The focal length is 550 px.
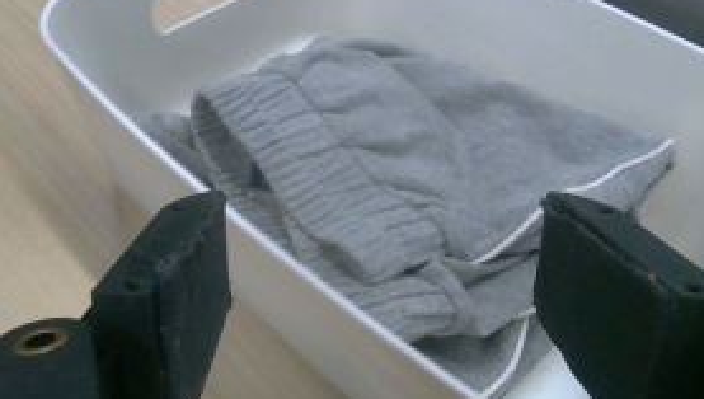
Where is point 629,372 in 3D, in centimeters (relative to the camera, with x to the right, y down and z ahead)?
(3.7, 2.3, 7.5)

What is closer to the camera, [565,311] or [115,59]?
[565,311]

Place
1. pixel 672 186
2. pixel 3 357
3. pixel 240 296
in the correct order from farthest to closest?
pixel 672 186
pixel 240 296
pixel 3 357

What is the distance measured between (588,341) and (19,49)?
0.381 meters

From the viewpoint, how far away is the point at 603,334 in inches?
3.15

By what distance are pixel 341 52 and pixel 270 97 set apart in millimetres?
58

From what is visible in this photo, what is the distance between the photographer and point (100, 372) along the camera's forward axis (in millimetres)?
65

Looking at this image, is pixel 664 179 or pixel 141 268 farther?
pixel 664 179

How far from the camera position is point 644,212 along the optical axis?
286mm

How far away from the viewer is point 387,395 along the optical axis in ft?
0.594

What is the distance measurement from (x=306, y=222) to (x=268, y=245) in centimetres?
7.7

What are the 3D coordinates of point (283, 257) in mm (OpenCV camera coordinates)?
(-20, 17, 158)

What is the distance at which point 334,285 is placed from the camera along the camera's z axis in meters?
0.214

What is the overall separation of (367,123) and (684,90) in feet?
0.475

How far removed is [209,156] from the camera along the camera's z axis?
0.865 feet

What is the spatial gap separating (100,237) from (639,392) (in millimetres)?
249

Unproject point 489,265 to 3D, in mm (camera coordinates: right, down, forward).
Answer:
(56, 27, 230)

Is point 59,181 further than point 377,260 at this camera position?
Yes

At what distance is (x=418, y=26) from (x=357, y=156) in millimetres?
118

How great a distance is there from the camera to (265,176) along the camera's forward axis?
247 mm

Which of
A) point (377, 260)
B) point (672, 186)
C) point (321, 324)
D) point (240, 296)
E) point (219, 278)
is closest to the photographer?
point (219, 278)

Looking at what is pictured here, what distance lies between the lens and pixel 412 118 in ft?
0.924

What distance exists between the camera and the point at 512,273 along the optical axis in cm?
23.3
